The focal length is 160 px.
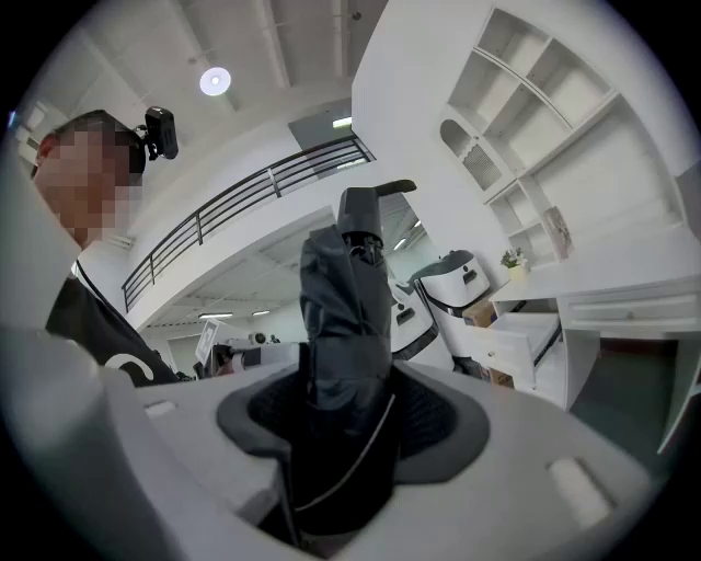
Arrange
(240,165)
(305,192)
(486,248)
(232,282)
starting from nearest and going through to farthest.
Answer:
1. (486,248)
2. (305,192)
3. (240,165)
4. (232,282)

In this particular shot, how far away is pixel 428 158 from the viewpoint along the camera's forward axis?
1.389m

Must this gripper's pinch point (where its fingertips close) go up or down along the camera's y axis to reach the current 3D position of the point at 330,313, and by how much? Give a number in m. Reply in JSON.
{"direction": "up", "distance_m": 0.034}

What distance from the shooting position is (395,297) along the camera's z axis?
114.7 cm

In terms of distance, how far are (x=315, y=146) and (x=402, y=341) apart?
3.384 metres

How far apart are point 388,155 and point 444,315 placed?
2210 mm

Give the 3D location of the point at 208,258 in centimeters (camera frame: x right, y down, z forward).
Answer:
(-218.7, -32.9, 208.0)

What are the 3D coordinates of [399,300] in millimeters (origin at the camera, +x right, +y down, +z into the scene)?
(348, 153, 1150)

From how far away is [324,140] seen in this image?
270.3cm

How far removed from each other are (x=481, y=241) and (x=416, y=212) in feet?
3.447

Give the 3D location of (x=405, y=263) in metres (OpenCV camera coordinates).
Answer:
(1.989, -0.572, 5.765)

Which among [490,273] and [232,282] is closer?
[490,273]

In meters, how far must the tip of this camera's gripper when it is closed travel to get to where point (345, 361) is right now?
0.023

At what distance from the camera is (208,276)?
2213 mm

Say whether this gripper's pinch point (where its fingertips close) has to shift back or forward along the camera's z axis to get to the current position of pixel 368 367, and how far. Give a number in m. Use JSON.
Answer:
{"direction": "back", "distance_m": 0.021}

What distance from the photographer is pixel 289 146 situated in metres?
2.578

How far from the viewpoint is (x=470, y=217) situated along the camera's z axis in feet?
4.259

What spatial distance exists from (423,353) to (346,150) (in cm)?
327.5

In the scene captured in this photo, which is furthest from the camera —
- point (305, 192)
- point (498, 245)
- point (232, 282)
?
point (232, 282)

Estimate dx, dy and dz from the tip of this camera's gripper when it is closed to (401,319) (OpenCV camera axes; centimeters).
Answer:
(37.2, 23.4, 103.3)

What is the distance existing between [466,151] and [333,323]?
1350 millimetres

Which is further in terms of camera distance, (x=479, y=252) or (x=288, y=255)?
(x=288, y=255)

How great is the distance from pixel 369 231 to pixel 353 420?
11.6cm

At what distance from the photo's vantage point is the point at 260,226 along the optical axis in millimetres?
2115

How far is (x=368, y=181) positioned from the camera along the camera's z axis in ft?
7.236

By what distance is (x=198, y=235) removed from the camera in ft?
7.478

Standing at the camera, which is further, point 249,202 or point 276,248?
point 276,248
